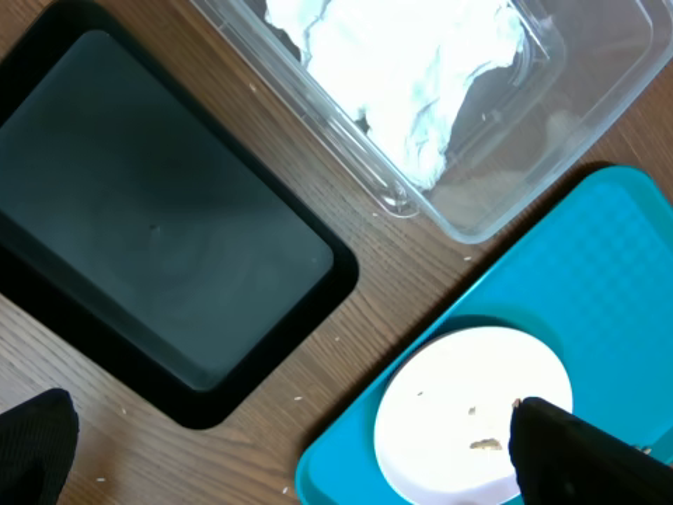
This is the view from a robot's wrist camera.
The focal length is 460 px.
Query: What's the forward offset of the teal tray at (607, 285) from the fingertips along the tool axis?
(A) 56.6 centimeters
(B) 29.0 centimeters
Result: B
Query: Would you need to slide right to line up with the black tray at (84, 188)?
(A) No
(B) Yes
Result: A
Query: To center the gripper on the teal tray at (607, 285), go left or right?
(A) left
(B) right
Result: B
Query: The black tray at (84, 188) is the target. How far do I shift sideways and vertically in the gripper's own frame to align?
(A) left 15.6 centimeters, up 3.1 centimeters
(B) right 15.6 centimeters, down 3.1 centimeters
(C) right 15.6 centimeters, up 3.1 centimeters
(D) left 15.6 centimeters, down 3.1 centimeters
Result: D
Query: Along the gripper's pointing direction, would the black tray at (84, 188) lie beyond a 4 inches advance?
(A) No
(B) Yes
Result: B
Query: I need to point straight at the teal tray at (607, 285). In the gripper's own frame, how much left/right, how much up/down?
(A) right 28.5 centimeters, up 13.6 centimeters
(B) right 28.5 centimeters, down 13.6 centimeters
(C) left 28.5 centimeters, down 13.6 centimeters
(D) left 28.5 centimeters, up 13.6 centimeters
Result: B
